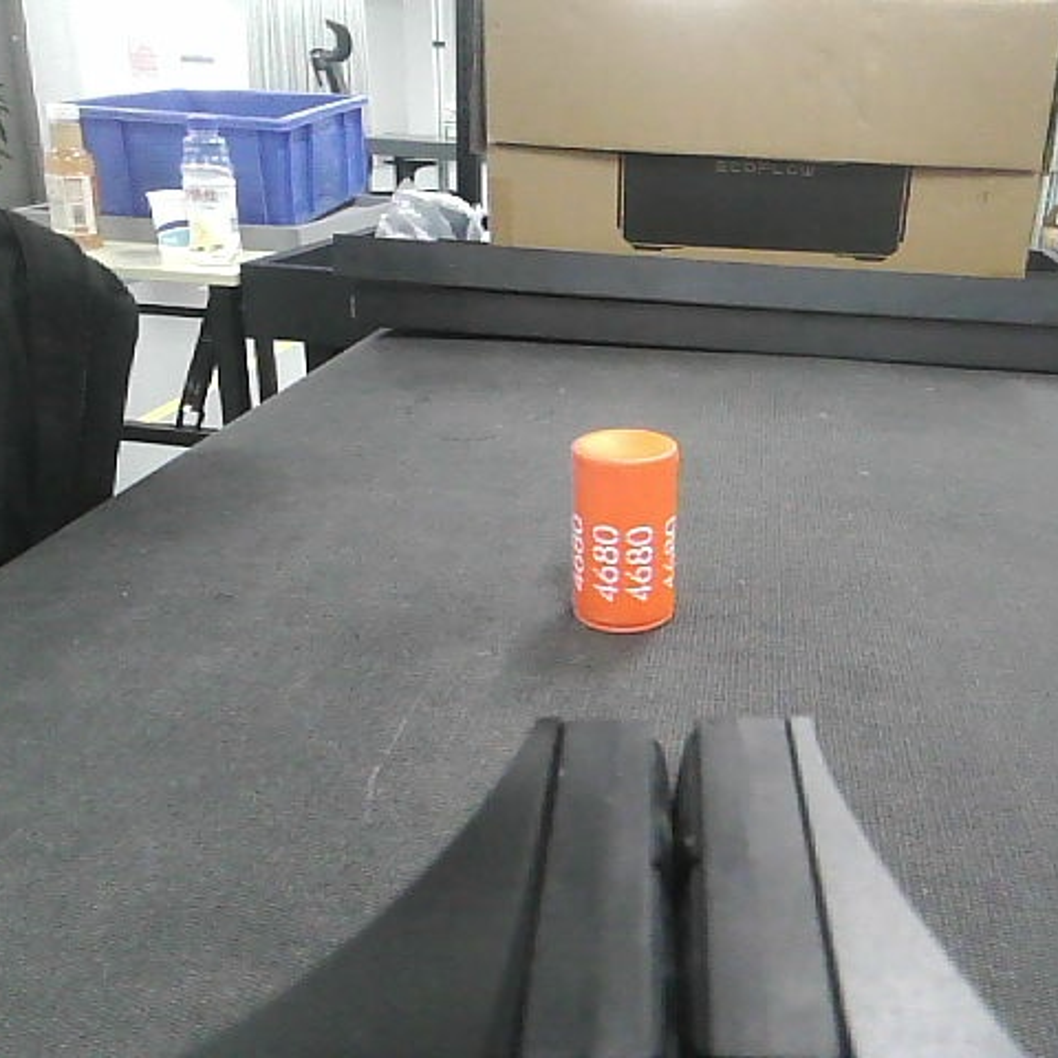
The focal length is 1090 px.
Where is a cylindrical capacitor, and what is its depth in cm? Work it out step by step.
Location: (627, 530)
Opposite edges: (625, 428), (625, 633)
Size in pixels = 633 − 428 = 205 px
Actual size ≈ 8.7 cm
Distance from the camera = focal length × actual size / size in pixels = 1090 × 8.7 / 205 = 46.3 cm
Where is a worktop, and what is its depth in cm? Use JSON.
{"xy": [1032, 660], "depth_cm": 46.0}
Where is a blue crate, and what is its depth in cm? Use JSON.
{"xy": [305, 162], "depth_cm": 153.3}
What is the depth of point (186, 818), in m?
0.34
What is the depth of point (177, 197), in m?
1.38
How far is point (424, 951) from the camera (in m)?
0.07
